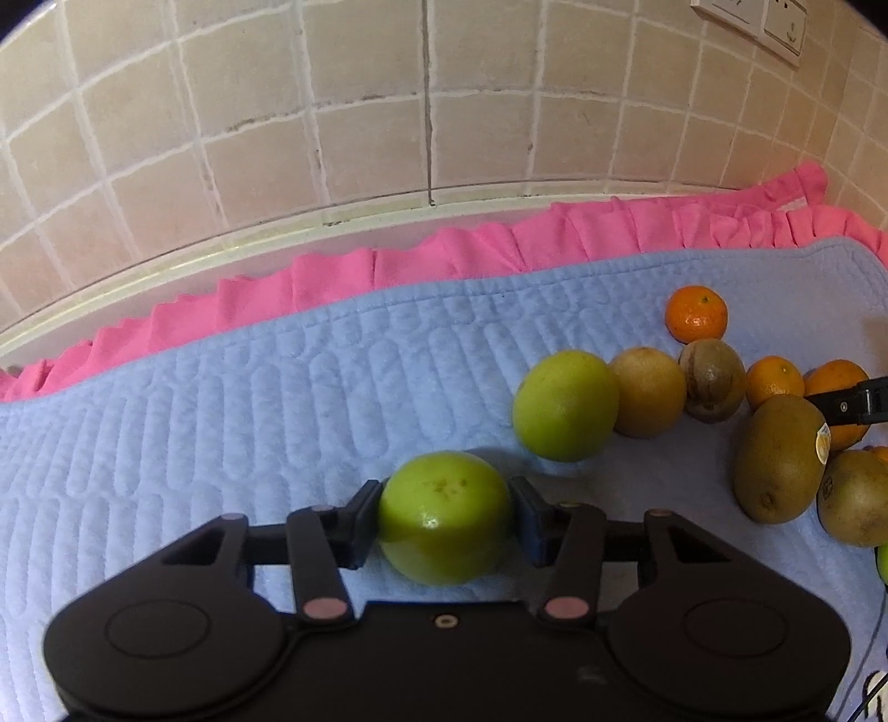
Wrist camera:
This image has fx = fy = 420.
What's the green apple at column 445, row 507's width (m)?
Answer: 0.042 m
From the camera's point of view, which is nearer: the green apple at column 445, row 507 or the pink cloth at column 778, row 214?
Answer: the green apple
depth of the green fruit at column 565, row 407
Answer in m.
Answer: 0.155 m
